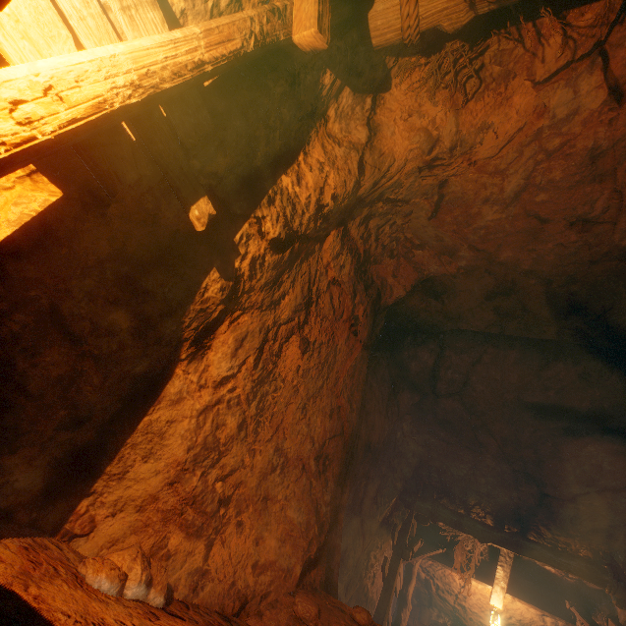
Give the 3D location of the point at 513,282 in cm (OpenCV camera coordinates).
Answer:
(283, -43, 445)

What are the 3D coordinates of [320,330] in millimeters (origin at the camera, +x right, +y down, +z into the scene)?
(89, 202, 3588)

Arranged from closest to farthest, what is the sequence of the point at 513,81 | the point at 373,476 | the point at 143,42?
the point at 143,42 → the point at 513,81 → the point at 373,476

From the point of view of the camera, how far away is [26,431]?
5.19 ft

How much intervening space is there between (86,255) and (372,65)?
2810 millimetres

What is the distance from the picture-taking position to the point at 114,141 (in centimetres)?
131

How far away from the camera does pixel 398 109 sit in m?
3.12

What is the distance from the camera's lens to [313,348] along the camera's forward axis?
3.52m

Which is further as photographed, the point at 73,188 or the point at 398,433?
the point at 398,433

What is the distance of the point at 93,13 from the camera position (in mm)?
1205

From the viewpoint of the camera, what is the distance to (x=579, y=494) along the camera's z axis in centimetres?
626

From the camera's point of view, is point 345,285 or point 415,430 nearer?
point 345,285

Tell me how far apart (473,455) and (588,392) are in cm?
287

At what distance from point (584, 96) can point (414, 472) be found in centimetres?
759

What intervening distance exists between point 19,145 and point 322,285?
114 inches

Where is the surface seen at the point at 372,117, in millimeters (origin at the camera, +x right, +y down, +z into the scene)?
(593, -1936, 3112)

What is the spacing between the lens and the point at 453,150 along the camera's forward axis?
3.27 metres

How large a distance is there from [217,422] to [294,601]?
1583 millimetres

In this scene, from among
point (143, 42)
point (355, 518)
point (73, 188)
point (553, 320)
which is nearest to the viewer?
point (143, 42)

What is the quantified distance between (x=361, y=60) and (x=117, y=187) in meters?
2.39

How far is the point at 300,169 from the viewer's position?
2.73m

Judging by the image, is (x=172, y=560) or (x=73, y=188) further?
(x=172, y=560)

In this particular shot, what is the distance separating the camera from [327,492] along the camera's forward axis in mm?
3628
